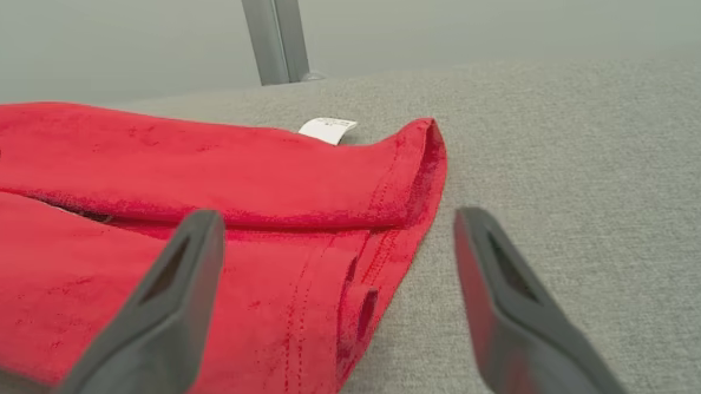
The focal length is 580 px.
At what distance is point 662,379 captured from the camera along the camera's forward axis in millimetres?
211

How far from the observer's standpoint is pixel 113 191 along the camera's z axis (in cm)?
29.6

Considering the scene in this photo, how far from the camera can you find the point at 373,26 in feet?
2.506

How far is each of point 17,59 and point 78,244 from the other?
0.686 metres

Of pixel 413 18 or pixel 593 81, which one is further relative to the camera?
pixel 413 18

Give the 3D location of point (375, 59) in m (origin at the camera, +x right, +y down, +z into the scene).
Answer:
(0.035, -0.186, 0.788)

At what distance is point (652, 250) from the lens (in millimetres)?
261

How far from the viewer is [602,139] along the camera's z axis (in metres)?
0.338

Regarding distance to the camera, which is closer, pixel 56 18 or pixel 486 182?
pixel 486 182

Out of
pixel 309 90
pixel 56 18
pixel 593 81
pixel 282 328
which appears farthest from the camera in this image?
pixel 56 18

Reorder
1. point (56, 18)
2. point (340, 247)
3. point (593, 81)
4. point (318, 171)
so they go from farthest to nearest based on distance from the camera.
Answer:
point (56, 18)
point (593, 81)
point (318, 171)
point (340, 247)

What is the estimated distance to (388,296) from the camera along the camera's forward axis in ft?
0.816

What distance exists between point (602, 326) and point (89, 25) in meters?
0.743

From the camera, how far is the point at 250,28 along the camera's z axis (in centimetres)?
75.9

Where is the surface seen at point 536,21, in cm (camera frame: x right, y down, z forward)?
(23.9, -22.5, 75.5)

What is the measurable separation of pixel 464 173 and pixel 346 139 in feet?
0.271

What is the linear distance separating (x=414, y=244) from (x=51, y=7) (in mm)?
689

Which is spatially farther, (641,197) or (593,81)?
(593,81)

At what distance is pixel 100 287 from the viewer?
0.695ft

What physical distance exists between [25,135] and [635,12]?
72.1 cm

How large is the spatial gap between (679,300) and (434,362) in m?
0.102

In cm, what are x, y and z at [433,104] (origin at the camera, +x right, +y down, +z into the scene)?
(5.7, -6.3, 40.2)

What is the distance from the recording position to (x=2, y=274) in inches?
8.19
